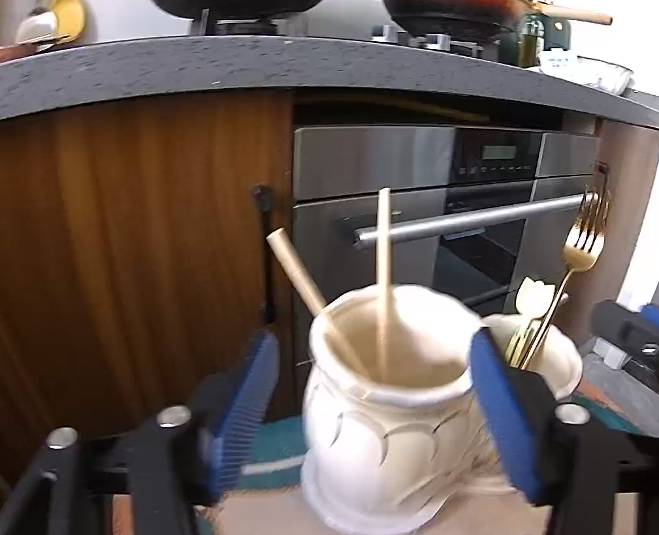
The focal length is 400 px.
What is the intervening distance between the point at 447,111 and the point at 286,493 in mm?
483

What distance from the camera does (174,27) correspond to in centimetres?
69.6

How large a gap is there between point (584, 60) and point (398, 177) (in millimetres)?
766

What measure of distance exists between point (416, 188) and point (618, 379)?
1072 mm

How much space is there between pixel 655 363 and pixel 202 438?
16.7 centimetres

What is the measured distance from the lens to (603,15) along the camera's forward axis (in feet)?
1.939

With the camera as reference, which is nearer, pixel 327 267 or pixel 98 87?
pixel 98 87

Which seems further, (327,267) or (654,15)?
(654,15)

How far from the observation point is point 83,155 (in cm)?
28.2

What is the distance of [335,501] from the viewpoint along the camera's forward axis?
0.226 m

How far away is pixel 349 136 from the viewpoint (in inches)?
15.26

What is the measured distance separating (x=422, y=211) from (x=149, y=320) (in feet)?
1.105

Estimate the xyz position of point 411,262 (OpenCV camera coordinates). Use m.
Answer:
(0.105, -0.006, 0.507)

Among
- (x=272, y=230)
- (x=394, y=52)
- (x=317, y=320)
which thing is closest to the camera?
(x=317, y=320)

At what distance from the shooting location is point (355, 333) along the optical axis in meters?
0.209

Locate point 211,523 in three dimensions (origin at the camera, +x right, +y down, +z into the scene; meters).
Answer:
(-0.083, 0.173, 0.224)

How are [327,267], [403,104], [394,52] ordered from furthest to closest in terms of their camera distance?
[403,104], [327,267], [394,52]

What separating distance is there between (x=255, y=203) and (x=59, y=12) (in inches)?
26.65

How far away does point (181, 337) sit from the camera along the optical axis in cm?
40.6

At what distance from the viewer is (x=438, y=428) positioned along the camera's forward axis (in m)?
0.166

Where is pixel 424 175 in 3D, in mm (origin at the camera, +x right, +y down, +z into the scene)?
(110, -108, 452)

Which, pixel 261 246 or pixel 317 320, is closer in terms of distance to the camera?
pixel 317 320

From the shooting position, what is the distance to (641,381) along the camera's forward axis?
97.1 centimetres
